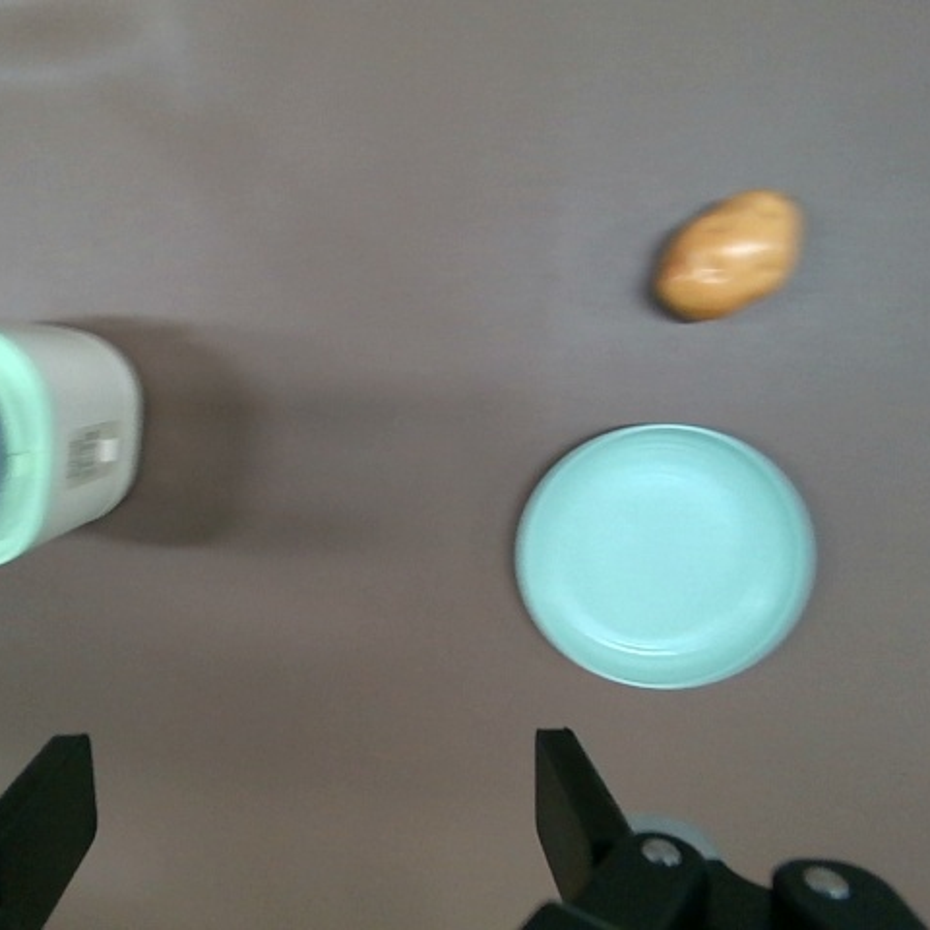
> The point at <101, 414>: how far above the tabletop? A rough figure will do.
3 inches
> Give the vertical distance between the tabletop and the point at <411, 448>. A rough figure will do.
0 inches
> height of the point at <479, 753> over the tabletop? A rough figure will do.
0 inches
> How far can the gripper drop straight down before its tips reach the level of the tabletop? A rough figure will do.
17 inches
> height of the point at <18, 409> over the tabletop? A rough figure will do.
7 inches
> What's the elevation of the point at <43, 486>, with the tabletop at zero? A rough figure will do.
6 inches
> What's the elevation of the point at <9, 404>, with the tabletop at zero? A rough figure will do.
7 inches
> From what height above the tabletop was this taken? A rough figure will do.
23 inches
